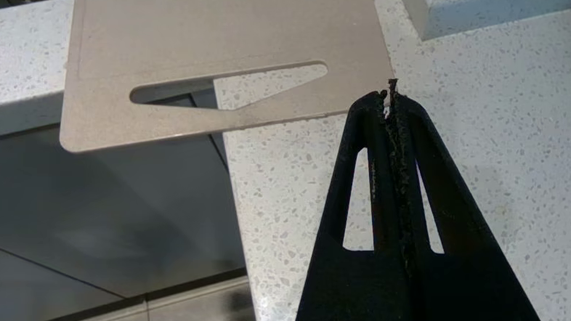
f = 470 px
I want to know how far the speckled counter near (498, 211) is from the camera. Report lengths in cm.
29.9
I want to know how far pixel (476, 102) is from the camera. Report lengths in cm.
33.4
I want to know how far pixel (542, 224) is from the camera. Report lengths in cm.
29.2
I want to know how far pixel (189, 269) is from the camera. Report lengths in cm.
97.1
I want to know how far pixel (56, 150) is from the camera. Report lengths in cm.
47.2
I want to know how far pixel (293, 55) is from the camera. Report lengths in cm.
35.9
